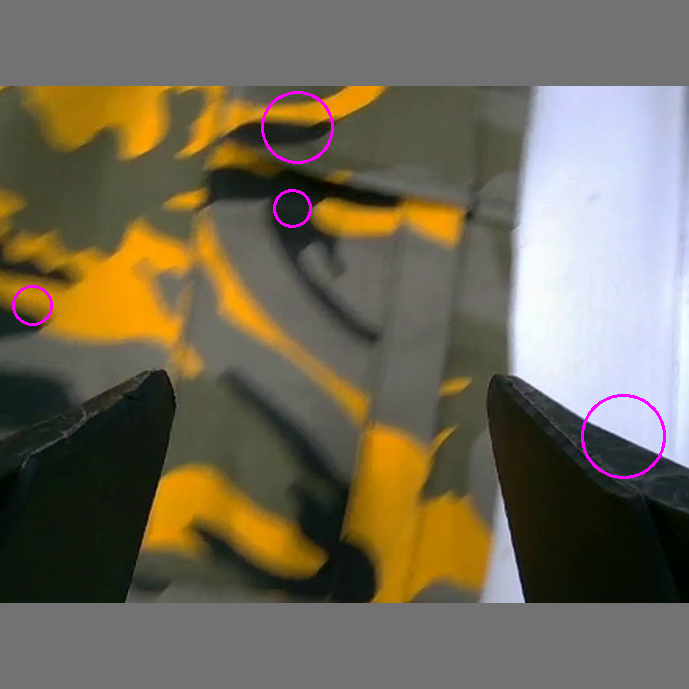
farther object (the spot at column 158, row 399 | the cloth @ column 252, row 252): cloth @ column 252, row 252
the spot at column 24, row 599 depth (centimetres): 8.7
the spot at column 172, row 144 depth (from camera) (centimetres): 23.2
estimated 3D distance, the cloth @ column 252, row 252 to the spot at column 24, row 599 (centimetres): 16.5
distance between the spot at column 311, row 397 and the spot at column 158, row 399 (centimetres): 9.7
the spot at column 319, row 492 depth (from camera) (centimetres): 23.1
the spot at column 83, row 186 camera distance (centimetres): 22.6
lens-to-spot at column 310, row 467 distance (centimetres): 23.2
